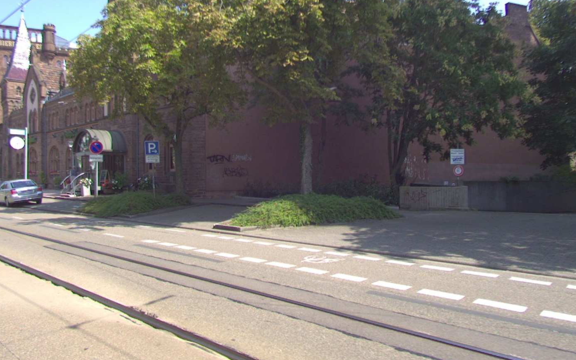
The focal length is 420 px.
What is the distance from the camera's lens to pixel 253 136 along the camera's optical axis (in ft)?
82.9

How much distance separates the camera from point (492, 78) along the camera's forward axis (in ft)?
52.5

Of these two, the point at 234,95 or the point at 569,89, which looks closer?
the point at 234,95

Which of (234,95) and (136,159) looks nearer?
(234,95)

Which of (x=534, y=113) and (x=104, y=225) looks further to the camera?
(x=534, y=113)

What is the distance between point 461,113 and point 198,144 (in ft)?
46.6

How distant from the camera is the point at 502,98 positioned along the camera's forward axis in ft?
56.3

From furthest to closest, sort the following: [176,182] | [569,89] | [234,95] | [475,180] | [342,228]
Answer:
[475,180]
[176,182]
[569,89]
[234,95]
[342,228]

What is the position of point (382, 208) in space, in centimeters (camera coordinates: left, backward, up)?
(-318, -1405, -92)

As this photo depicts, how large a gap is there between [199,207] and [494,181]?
2407cm

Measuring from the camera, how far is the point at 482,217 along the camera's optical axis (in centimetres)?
1423

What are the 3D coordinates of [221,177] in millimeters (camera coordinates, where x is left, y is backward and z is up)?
(3948, -24453, 166)

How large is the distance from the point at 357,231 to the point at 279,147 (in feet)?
49.4

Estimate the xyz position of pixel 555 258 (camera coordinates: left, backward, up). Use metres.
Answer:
(-4.81, -7.61, -1.36)

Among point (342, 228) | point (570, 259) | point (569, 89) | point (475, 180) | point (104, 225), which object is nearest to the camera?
point (570, 259)

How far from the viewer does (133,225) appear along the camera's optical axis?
1440 cm

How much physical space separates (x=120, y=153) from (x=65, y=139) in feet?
37.6

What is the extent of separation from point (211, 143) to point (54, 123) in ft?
71.5

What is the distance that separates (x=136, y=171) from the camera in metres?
27.5

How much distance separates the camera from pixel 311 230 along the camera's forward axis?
1188 cm

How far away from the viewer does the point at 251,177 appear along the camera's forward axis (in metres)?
25.2

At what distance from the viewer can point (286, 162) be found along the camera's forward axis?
2608 centimetres

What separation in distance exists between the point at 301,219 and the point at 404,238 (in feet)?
10.8
